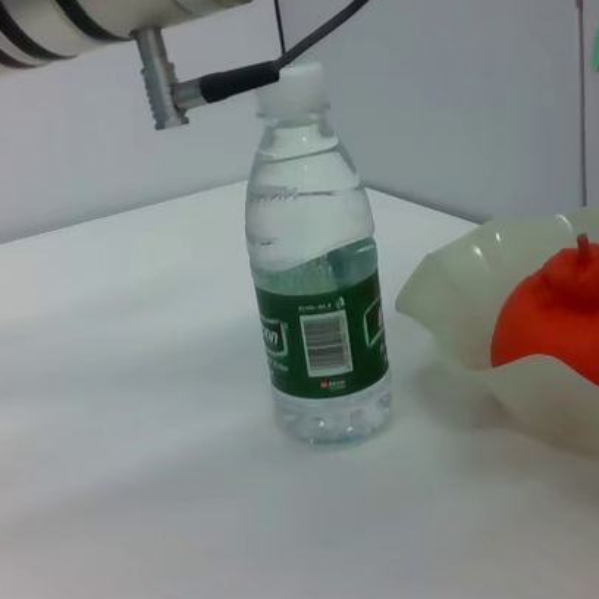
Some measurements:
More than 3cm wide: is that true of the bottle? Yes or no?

Yes.

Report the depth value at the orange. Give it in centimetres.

About 41.5cm.

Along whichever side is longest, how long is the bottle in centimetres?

About 17.8cm.

